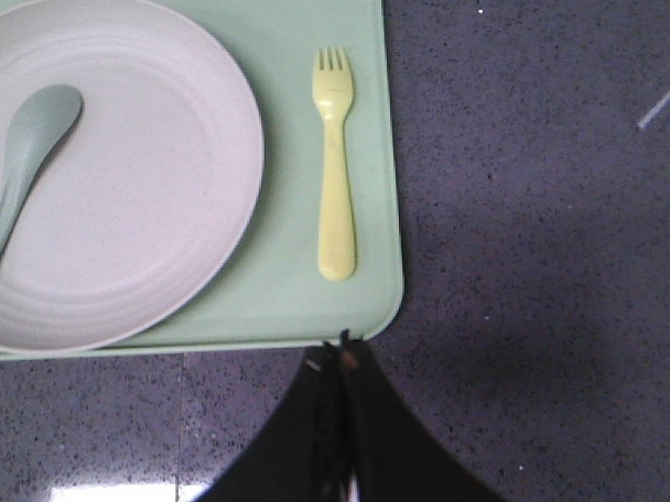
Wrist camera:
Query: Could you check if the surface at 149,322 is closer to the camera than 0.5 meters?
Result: yes
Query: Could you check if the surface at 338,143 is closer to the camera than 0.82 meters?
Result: yes
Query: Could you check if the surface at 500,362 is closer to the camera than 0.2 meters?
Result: no
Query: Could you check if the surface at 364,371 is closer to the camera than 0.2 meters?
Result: yes
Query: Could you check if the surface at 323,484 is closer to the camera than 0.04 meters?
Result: no
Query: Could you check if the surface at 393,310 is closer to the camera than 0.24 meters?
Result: no
